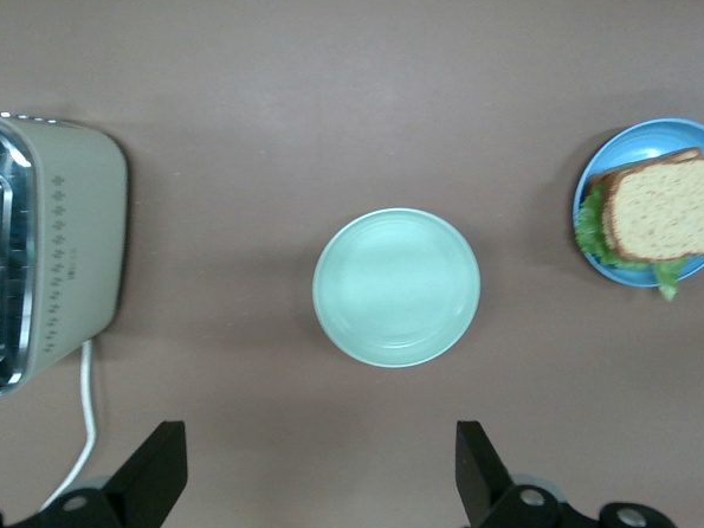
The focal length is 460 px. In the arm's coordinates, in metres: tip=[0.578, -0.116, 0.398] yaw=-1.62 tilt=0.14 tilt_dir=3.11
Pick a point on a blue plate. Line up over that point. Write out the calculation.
Blue plate: at (396, 276)
Spot straight below the gripper: (341, 234)
Offset right in the image ≈ 0.066 m
Offset up in the image ≈ -0.056 m
Image right, in the arm's axes = (cos(yaw), sin(yaw)) = (cos(-1.62), sin(-1.62)) = (-0.049, -0.999)
Image up, in the arm's axes = (-sin(yaw), cos(yaw)) = (0.999, -0.049)
Move = offset right × image right + offset up × image up = 0.066 × (-0.049, -0.999) + (-0.056) × (0.999, -0.049) = (-0.059, -0.063) m
New position = tip + move = (0.578, -0.116) + (-0.059, -0.063) = (0.519, -0.179) m
Length of the move = √((-0.059)² + (-0.063)²) = 0.086 m
Lined up before moving (within 0.02 m)? 0.086 ≥ 0.02, so no
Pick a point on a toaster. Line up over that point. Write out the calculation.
Toaster: at (46, 178)
Spot straight below the gripper: (341, 234)
Offset right in the image ≈ -0.244 m
Offset up in the image ≈ 0.081 m
Image right, in the arm's axes = (cos(yaw), sin(yaw)) = (cos(-1.62), sin(-1.62)) = (-0.049, -0.999)
Image up, in the arm's axes = (-sin(yaw), cos(yaw)) = (0.999, -0.049)
Move = offset right × image right + offset up × image up = -0.244 × (-0.049, -0.999) + 0.081 × (0.999, -0.049) = (0.093, 0.240) m
New position = tip + move = (0.578, -0.116) + (0.093, 0.240) = (0.671, 0.124) m
Length of the move = √(0.093² + 0.240²) = 0.257 m
Lined up before moving (within 0.02 m)? 0.257 ≥ 0.02, so no
